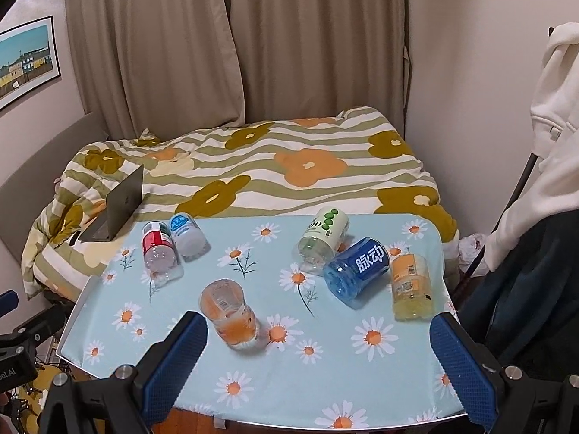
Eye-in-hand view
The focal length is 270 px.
the blue cup at pixel 350,272 width, estimated (inches) = 2.4
est. length of the blue cup at pixel 350,272 (inches) = 4.1
the blue cup at pixel 350,272–the flowered cover at pixel 333,365 distance (inches) = 5.1
